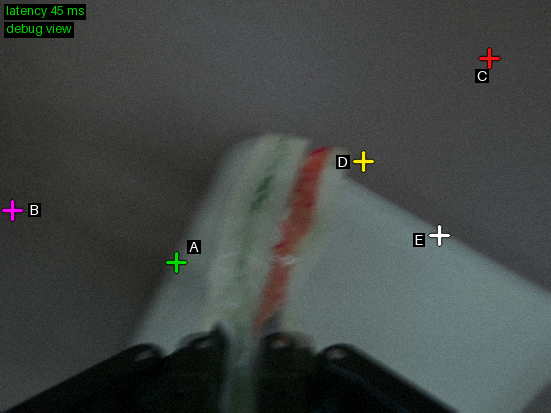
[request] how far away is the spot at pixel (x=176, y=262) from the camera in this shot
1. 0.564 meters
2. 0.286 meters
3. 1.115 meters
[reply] 2.
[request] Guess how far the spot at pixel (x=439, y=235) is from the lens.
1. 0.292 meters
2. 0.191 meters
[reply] 1.
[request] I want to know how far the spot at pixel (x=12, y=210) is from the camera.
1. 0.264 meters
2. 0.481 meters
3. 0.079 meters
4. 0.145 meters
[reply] 1.
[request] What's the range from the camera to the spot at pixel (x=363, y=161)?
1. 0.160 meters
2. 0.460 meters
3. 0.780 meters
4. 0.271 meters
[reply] 4.
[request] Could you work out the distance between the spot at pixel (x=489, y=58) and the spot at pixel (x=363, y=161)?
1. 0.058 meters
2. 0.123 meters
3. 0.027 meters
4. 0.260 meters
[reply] 2.
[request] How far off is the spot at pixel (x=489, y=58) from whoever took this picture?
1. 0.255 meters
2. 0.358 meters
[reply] 1.
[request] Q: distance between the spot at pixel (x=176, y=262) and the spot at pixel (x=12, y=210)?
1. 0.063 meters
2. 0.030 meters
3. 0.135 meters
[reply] 3.
